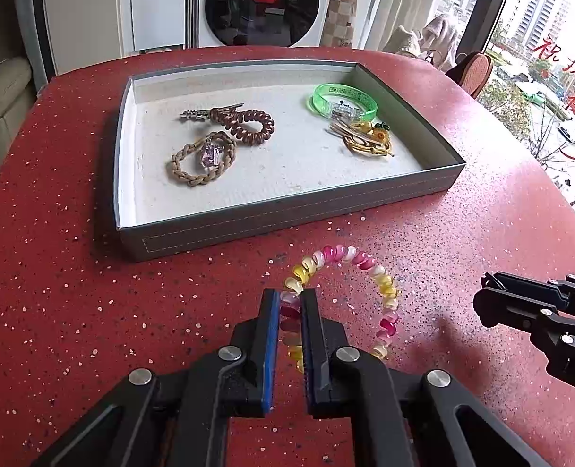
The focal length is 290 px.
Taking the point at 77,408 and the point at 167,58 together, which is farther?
the point at 167,58

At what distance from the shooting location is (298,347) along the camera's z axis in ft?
0.399

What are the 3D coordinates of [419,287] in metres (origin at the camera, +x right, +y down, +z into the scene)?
(0.095, 0.040, 0.193)

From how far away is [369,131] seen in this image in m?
0.284

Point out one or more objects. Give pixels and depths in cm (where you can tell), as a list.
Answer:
- tray [287,221]: 19.8 cm
- bead bracelet [363,273]

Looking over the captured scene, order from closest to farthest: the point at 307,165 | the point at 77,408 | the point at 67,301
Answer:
the point at 77,408
the point at 67,301
the point at 307,165

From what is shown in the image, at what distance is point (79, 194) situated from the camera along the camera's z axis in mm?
198

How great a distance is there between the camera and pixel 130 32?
860 mm

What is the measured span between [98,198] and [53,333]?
112mm

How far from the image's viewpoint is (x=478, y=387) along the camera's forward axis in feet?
0.495

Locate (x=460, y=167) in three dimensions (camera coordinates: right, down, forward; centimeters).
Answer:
(16.3, -6.0, 23.5)

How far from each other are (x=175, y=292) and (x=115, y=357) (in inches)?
2.23

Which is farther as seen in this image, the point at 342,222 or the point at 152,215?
the point at 342,222

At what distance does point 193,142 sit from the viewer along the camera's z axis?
0.243 metres

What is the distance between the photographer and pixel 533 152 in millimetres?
3128

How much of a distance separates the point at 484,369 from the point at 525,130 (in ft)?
16.416

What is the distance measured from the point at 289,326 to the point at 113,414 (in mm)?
84

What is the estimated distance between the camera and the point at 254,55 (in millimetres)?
391
